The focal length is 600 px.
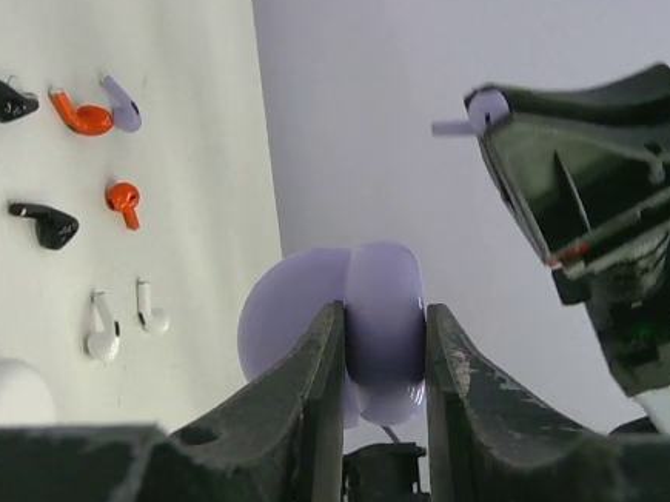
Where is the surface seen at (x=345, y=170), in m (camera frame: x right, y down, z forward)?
(0.016, -0.109, 0.812)

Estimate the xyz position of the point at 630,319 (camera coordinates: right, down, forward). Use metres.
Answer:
(0.181, 0.042, 0.353)

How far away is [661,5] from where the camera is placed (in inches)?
28.17

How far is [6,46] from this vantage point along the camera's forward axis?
0.24m

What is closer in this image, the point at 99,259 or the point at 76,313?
the point at 76,313

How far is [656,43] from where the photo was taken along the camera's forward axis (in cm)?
72.8

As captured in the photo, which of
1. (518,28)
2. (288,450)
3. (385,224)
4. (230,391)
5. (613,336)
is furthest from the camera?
(385,224)

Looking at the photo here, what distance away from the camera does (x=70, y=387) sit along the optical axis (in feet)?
0.90

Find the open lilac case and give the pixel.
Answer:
(298,317)

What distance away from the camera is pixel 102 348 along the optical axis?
28.8 centimetres

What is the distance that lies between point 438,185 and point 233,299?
370 millimetres

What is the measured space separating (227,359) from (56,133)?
10.96 inches

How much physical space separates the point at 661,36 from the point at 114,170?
70.6 centimetres

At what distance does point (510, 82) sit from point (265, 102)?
0.32 m

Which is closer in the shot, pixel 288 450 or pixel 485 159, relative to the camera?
pixel 288 450

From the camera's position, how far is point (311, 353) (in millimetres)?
109

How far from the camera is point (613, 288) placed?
1.098 feet

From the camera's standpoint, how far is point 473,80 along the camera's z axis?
76.4 centimetres
